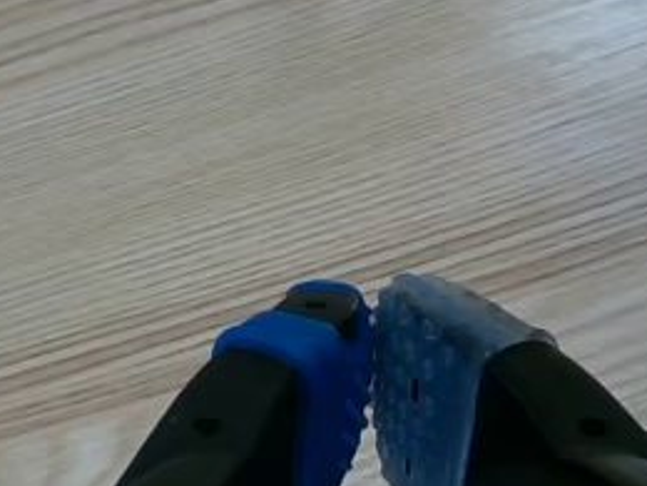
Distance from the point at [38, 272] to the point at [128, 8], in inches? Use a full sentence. Taking depth into account, the point at [128, 8] and the point at [38, 272] are 2.8in apart.
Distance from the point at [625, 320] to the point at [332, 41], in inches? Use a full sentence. Taking depth into account, the point at [332, 41] and the point at [625, 320] are 3.7in apart.
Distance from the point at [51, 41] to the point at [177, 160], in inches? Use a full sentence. Taking depth into account, the point at [177, 160] and the point at [51, 41] are 1.9in apart.
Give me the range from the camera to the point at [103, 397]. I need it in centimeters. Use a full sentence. In this image, the depth of the point at [103, 397] is roughly 22.2cm.
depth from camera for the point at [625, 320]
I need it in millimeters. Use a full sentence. The point at [625, 320] is at a depth of 212mm.
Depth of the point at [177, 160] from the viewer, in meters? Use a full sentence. In camera coordinates, the point at [177, 160] has a depth of 0.234m.
